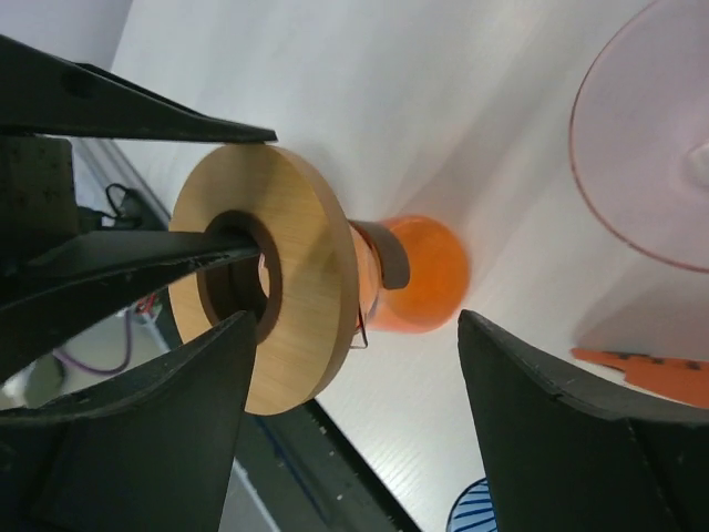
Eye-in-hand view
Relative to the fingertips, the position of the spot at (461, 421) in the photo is lower.
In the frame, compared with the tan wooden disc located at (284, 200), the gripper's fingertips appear lower.
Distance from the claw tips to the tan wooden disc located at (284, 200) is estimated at 5.6 centimetres.
